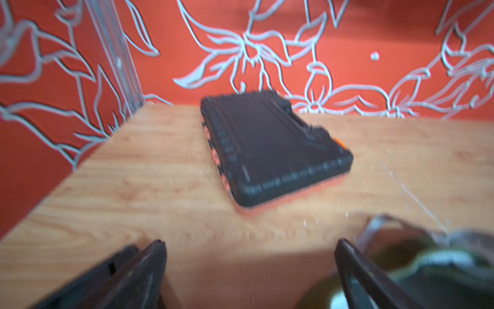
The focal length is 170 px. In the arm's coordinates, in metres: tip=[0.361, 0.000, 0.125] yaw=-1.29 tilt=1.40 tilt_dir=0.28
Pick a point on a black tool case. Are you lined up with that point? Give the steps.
Black tool case: at (270, 149)
Where the gripper would land if lowered straight down: below the picture
Error right in the picture ≈ 0.032 m
Error up in the picture ≈ 0.156 m
Picture right, in the arm's axes = (cos(yaw), sin(yaw)) = (cos(-1.29), sin(-1.29)) = (0.277, -0.961)
Picture up, in the arm's axes = (-sin(yaw), cos(yaw)) = (0.961, 0.277)
Move = error right · picture right + error up · picture up = 0.032 · (0.277, -0.961) + 0.156 · (0.961, 0.277) = (0.159, 0.012) m
Target = tip + move = (0.361, 0.000) + (0.159, 0.012) = (0.520, 0.012) m
Distance to move = √(0.159² + 0.012²) = 0.159 m
Lined up (within 0.02 m)? 0.159 ≥ 0.02, so no
